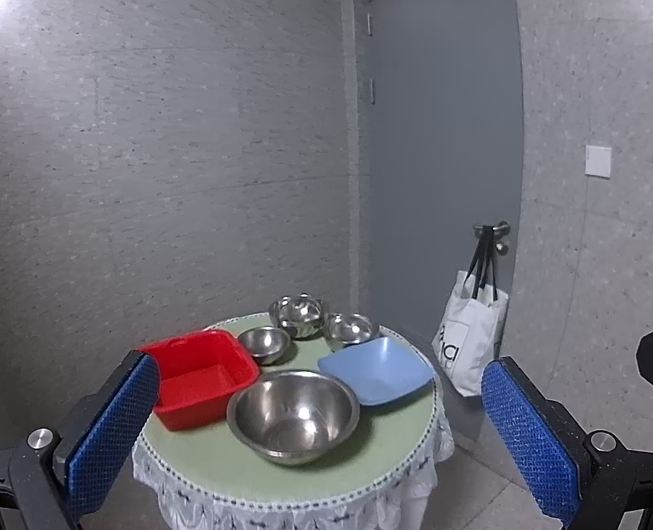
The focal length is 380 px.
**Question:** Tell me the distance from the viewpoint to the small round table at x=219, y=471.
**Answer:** That's 22.4 in.

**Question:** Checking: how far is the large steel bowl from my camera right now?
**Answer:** I'd estimate 27.6 in.

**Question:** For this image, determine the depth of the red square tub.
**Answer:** Around 32.6 in.

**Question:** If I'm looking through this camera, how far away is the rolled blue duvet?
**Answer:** There isn't a rolled blue duvet in this view.

